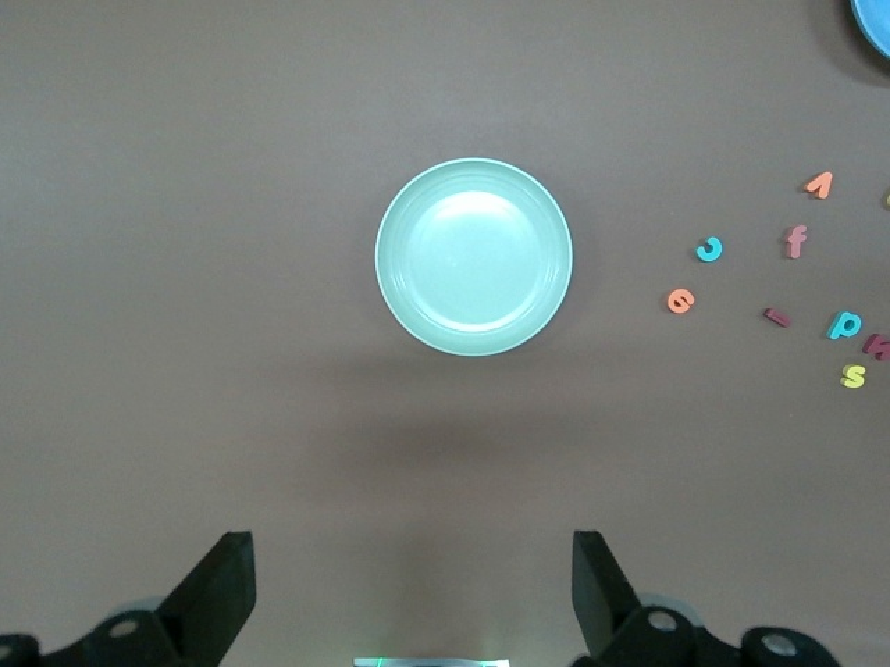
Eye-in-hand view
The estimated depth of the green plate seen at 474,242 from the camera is 557 mm.
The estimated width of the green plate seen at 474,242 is 196 mm.
